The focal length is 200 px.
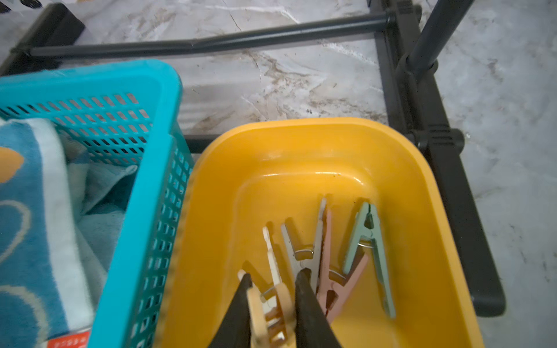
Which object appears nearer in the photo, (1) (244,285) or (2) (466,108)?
(1) (244,285)

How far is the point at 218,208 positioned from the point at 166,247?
0.05 metres

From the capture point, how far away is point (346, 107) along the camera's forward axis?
226 millimetres

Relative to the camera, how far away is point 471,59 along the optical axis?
0.741ft

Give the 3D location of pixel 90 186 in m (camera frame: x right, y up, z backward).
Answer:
(-0.184, -0.012, -0.195)

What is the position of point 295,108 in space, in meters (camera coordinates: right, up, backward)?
(0.025, 0.073, -0.236)

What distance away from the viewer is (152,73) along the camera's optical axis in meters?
0.14

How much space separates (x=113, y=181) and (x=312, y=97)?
0.23 m

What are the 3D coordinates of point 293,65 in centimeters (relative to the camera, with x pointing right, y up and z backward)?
(2.6, 13.5, -26.3)

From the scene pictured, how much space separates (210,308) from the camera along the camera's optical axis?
15.0cm

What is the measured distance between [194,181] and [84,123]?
0.427ft

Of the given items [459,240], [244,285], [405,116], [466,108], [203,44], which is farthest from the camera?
[203,44]

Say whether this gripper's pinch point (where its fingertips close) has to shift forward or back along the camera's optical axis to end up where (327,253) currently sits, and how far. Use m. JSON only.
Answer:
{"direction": "forward", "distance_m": 0.061}

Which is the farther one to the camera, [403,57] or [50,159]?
[403,57]

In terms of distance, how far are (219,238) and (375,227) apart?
0.13 metres

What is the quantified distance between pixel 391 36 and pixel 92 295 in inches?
13.37

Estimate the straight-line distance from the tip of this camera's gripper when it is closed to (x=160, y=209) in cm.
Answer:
6.7

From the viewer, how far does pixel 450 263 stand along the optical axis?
0.335 feet

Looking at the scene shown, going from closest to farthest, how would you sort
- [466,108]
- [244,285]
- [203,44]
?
[244,285] → [466,108] → [203,44]

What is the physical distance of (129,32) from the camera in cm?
35.6

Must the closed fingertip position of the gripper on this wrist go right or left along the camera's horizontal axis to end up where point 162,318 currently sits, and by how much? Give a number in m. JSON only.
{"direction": "left", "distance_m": 0.064}

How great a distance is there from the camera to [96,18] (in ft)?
1.28

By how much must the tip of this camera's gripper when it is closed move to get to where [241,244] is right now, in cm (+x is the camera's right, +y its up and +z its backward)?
(-3.0, -1.0, -8.3)

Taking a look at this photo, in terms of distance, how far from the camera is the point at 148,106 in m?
0.16

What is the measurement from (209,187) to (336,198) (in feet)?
0.37

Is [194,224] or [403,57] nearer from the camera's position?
[194,224]

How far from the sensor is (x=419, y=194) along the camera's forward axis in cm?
12.5
